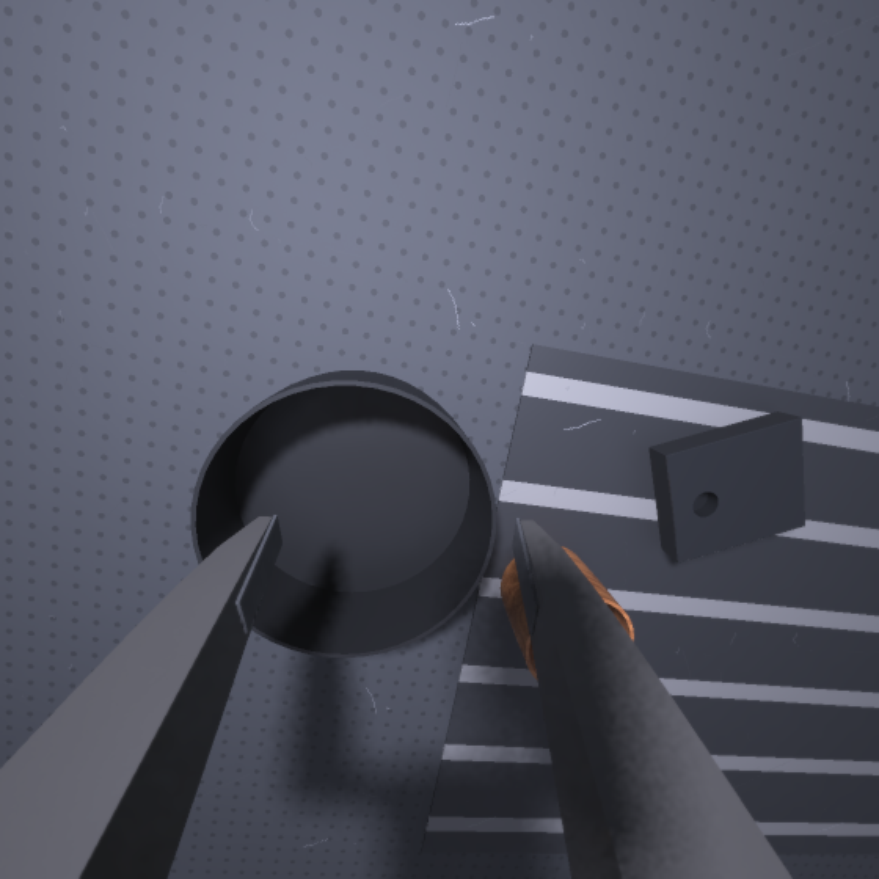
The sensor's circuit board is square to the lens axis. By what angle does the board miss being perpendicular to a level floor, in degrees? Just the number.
74
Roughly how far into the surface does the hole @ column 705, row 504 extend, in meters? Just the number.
0.009
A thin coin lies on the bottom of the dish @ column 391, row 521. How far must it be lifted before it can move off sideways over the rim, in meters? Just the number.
0.046
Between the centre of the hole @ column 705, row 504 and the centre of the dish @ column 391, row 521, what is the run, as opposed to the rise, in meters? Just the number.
0.182
